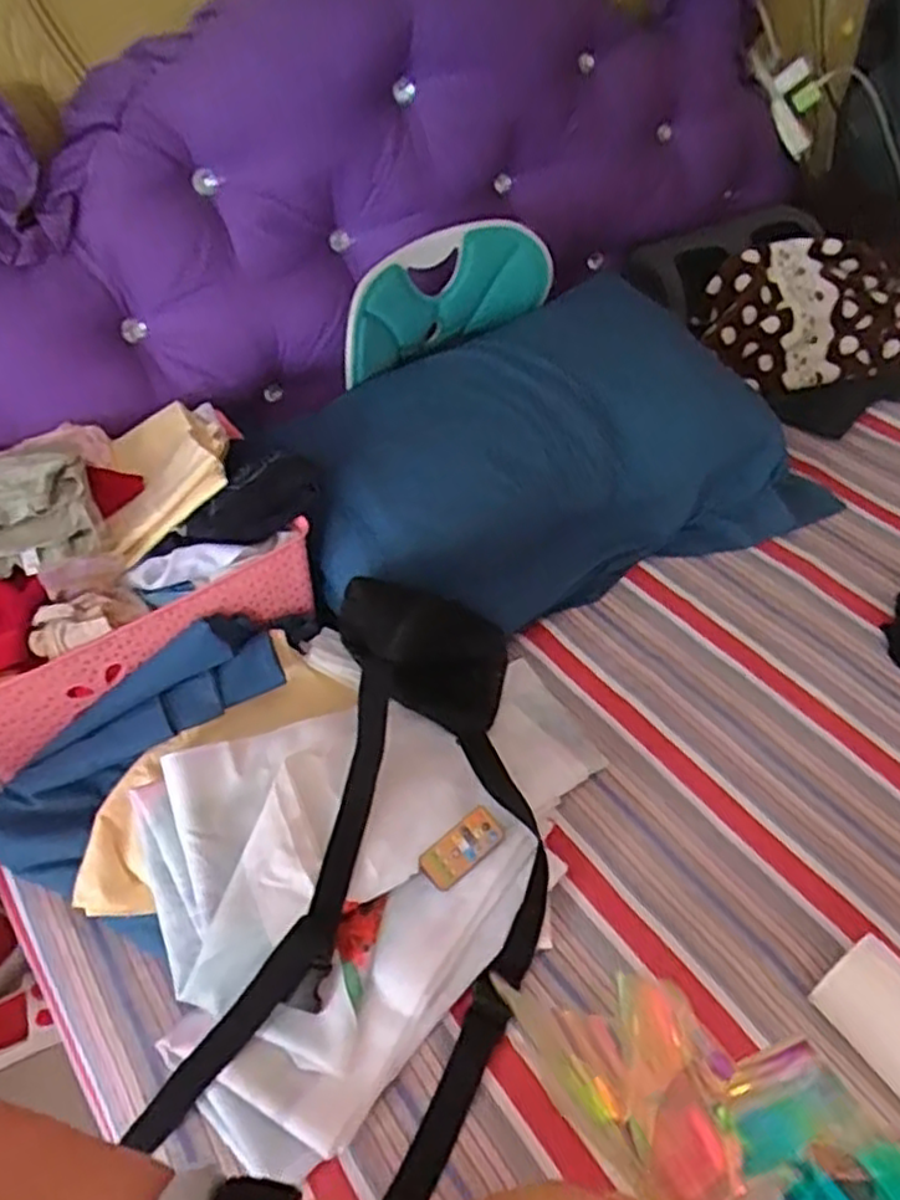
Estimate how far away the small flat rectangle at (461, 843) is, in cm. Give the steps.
Edge pixels: (428, 879), (496, 818)
Real span: about 8.8 cm
Span in pixels = sqrt((496 - 428)^2 + (879 - 818)^2) = 91 px
Focal length: about 820 px
Depth = focal length * real span / span in pixels = 820 * 8.8 / 91 = 79.3 cm
